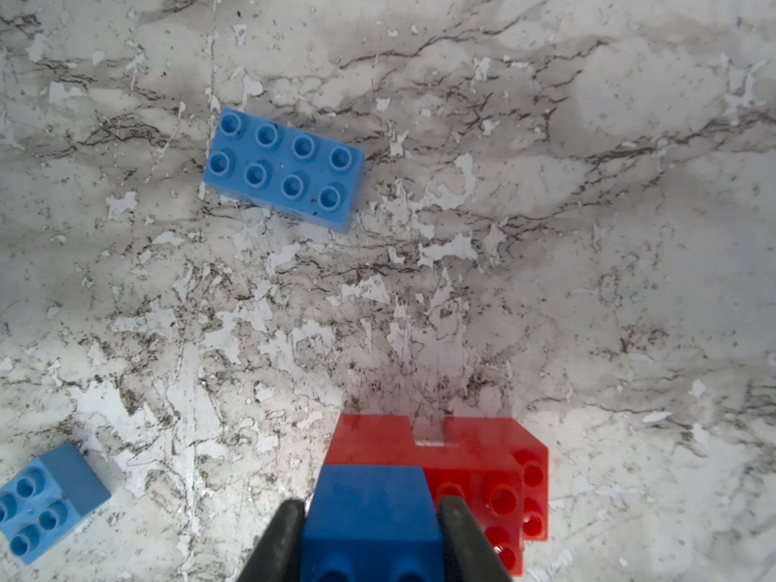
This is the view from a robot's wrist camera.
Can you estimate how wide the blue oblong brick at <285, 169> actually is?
The estimated width of the blue oblong brick at <285, 169> is 3.3 cm.

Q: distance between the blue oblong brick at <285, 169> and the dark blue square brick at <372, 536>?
Straight-line distance, the blue oblong brick at <285, 169> to the dark blue square brick at <372, 536>: 13.5 cm.

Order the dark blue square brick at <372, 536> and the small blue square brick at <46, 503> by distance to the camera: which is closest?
In this photo, of the dark blue square brick at <372, 536> and the small blue square brick at <46, 503>, the one closer to the camera is the dark blue square brick.

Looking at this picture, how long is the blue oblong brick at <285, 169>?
The true length of the blue oblong brick at <285, 169>, not its pixel size, is 6.4 cm.

